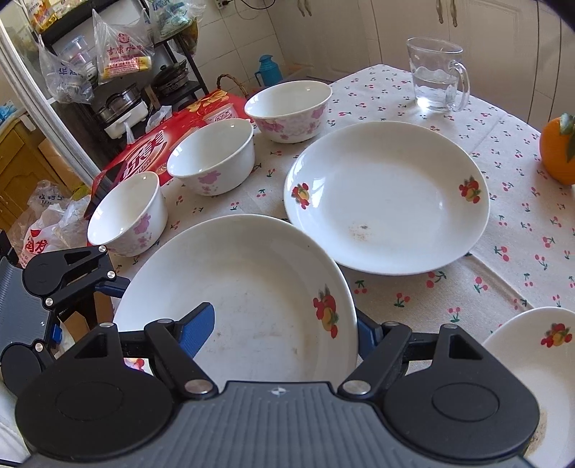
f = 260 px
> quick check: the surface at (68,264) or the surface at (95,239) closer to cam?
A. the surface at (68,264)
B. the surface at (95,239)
A.
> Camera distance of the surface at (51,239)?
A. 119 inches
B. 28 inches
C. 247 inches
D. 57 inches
B.
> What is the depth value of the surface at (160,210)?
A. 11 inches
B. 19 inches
A.
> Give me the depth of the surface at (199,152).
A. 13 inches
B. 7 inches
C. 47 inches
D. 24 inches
A.
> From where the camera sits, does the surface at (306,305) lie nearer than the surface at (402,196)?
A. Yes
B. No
A.
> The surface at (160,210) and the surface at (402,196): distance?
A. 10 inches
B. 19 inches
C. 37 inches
A.
